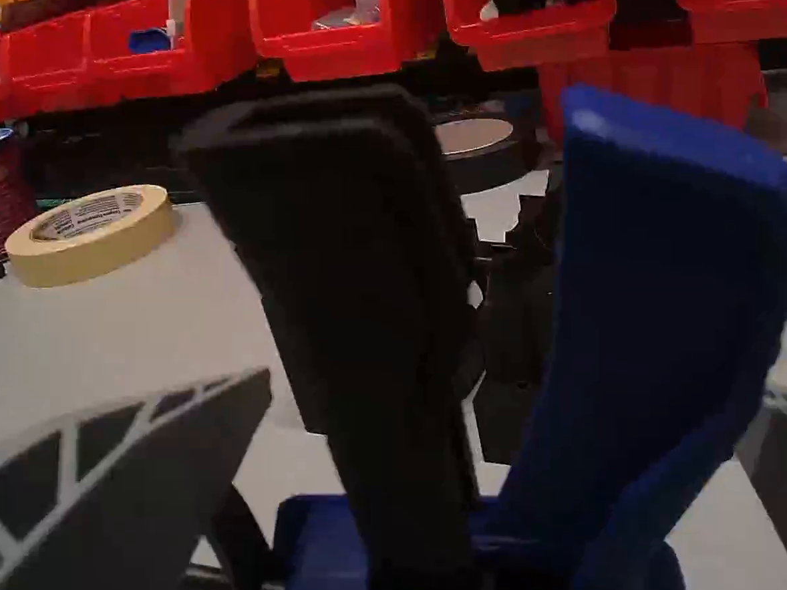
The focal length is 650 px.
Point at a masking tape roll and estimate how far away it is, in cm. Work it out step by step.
Pixel: (92, 235)
Endpoints: (11, 264), (172, 207)
Apparent size = √((172 − 11)² + (264 − 207)²) = 171 px
True size ≈ 11.0 cm
Distance = focal length × true size / apparent size = 650 × 11.0 / 171 = 41.8 cm
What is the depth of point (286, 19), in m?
0.461
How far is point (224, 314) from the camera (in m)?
0.334
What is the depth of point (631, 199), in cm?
6.6
